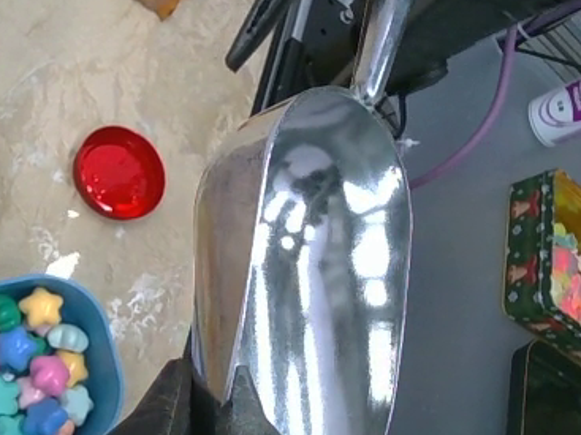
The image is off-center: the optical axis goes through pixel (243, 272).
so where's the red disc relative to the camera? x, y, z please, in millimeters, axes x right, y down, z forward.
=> (-86, -71, 425)
